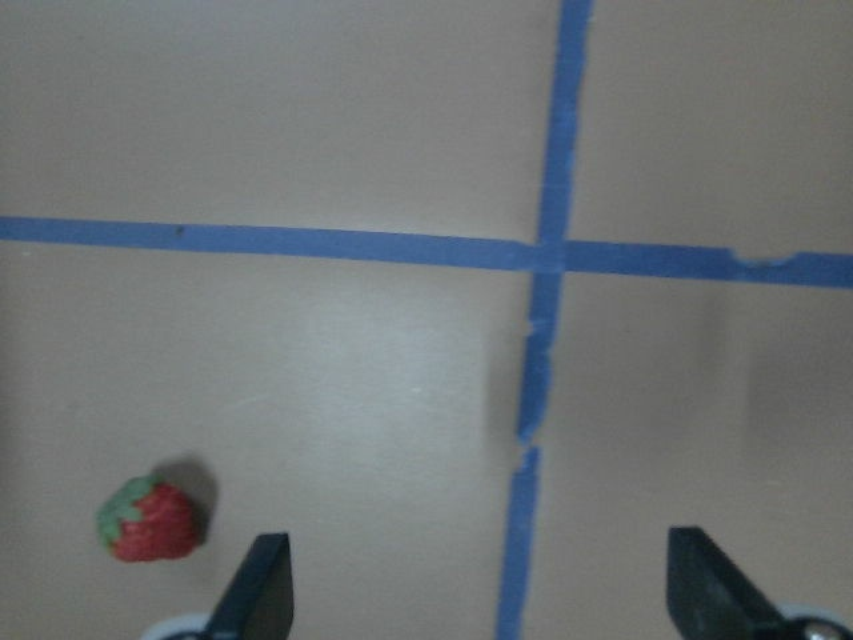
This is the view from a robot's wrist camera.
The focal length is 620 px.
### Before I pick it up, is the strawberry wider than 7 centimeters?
no

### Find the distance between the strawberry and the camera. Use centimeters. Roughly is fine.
23 centimeters

